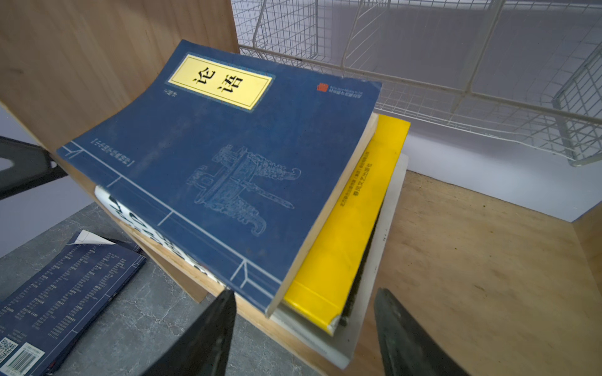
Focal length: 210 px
Suppose each object is pasted where the other one was. Is the yellow book at pixel (352, 234) now to the right or left of the navy book at pixel (228, 163)?
(1) left
(2) right
1
Which direction, left or right from the camera's perspective, does the yellow book at pixel (352, 234) travel if someone pushes it directly away from the navy book at pixel (228, 163)?
(1) left
(2) right
2
